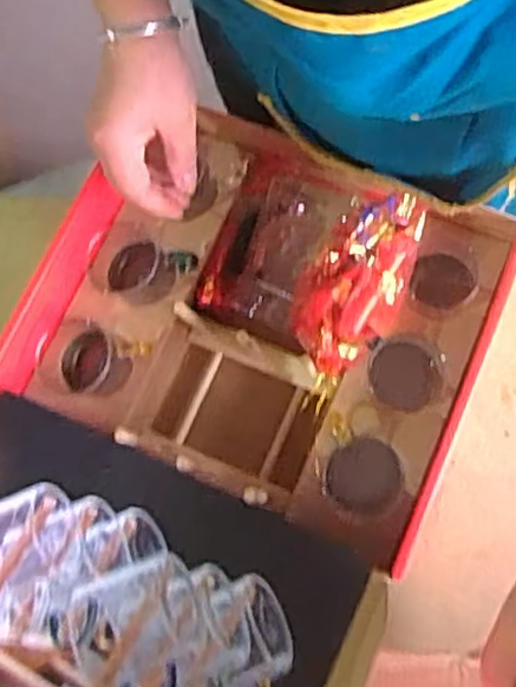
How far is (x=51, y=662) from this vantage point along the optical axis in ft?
1.676

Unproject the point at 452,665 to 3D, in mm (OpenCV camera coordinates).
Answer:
(135, 216, 500)

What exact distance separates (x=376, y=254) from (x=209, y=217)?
0.514 feet

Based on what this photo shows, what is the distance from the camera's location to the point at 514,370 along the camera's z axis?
0.618 meters

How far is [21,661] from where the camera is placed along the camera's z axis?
1.680 feet

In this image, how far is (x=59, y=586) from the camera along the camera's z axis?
0.526 m

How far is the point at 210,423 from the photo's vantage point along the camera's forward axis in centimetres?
65.0

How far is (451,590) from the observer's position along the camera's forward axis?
58.8 centimetres

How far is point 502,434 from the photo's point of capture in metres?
0.613

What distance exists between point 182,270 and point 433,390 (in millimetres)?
228

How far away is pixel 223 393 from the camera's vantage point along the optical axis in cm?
65.5

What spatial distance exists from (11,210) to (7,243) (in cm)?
3.4

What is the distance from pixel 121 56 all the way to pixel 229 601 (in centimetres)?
36.7

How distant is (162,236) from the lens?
618mm

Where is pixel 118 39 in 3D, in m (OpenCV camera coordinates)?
(-0.088, -0.201, 0.484)

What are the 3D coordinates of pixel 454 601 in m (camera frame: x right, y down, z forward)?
(0.159, 0.203, 0.584)
